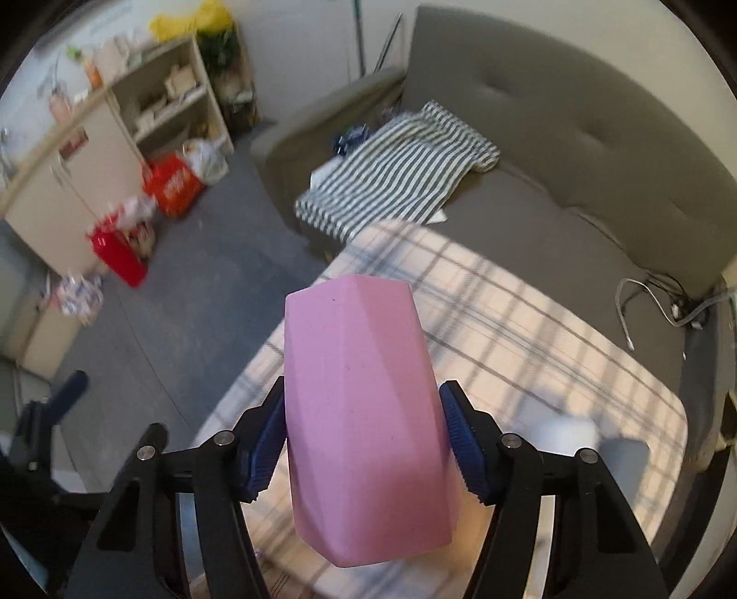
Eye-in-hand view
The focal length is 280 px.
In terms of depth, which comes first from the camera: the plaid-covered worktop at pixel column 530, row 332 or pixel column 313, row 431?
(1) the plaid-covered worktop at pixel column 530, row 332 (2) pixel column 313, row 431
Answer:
2
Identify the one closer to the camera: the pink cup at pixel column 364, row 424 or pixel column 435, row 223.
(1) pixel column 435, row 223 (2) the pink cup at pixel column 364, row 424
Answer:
2
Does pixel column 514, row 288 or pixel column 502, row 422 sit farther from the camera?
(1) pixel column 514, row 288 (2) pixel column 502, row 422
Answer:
1
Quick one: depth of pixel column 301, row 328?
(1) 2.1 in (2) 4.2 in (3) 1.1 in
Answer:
2
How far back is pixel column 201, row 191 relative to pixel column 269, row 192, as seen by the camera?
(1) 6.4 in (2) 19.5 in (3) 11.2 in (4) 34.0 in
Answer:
2
